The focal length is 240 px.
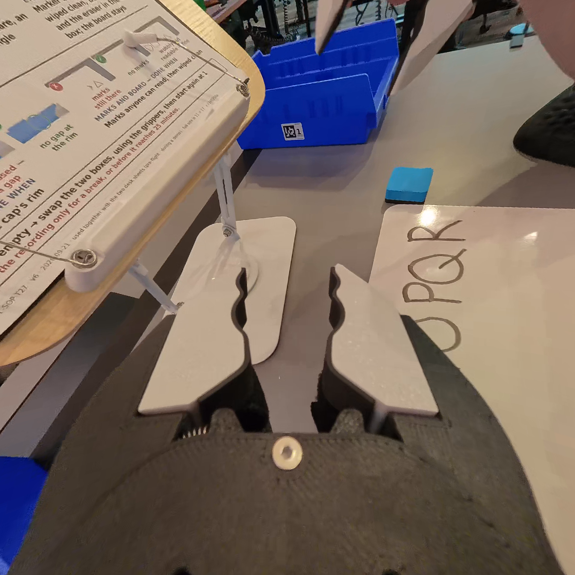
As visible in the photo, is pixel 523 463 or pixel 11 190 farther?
pixel 523 463

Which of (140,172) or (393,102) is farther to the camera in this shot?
(393,102)

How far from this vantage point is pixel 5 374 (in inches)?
49.45

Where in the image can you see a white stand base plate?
(249, 280)

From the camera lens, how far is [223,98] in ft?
0.65

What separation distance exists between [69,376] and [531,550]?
17.22 inches

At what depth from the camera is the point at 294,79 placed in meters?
0.54

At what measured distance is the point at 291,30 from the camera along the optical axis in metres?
3.44

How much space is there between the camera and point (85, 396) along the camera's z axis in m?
0.30

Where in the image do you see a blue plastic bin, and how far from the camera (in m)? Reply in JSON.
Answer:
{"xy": [317, 102], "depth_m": 0.387}

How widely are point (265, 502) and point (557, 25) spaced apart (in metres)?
0.43

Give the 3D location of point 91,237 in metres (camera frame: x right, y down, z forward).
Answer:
(-0.111, -0.028, 0.136)

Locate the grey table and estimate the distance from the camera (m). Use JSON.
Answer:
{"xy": [311, 193], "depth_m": 0.391}

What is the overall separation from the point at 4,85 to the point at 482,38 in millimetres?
3276

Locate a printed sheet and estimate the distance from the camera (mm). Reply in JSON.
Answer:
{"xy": [93, 140], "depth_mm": 163}

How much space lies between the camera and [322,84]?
35.9 centimetres

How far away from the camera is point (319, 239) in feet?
1.10

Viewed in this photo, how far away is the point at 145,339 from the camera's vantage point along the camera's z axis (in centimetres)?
8.0

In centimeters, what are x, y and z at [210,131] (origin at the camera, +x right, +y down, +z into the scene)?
(-5.9, -11.9, 18.5)

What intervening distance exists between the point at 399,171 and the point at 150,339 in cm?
37.0
